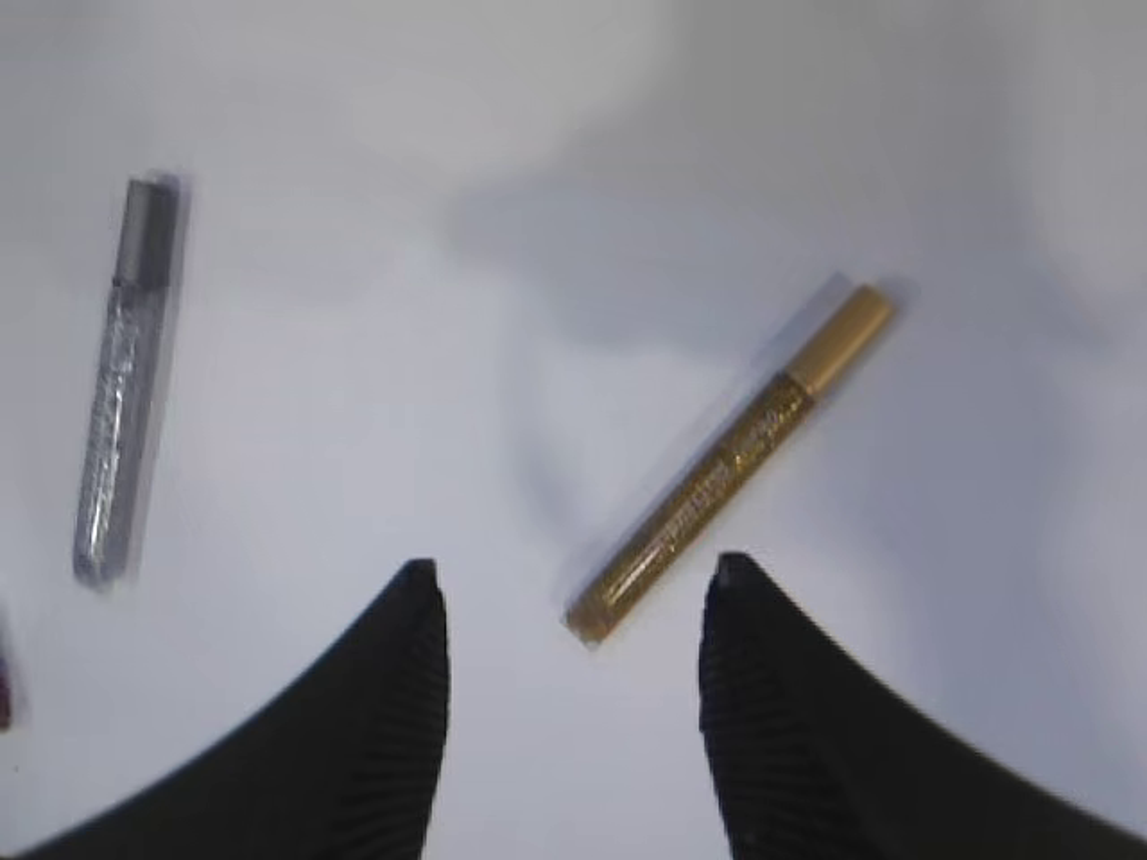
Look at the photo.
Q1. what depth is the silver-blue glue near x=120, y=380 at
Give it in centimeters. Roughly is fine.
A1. Around 28 cm

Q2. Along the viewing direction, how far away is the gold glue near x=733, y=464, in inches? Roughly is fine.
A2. Around 10 in

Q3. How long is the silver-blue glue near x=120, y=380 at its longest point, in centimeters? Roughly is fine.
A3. Around 13 cm

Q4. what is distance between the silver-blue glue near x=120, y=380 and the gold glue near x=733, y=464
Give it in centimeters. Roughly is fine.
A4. Around 19 cm

